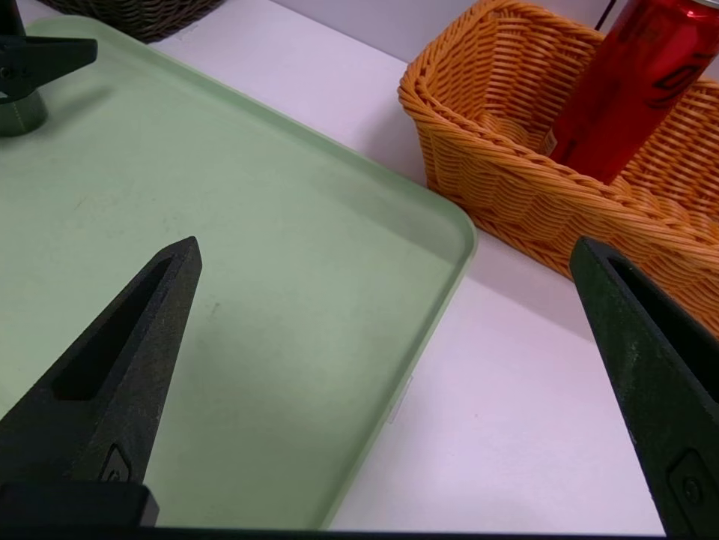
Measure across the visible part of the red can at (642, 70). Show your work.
Real size ≈ 5.4 cm
Endpoints: (604, 39), (678, 100)
Size in the image = √((678 - 604)² + (100 - 39)²) = 96 px
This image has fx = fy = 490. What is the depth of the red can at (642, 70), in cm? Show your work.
Distance from the camera = focal length × real size / size in the image = 490 × 5.4 / 96 = 27.6 cm
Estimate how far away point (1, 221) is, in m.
0.277
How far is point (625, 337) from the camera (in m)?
0.092
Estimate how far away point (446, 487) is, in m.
0.231
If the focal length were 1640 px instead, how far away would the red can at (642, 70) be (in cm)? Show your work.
Distance from the camera = focal length × real size / size in the image = 1640 × 5.4 / 96 = 92.2 cm
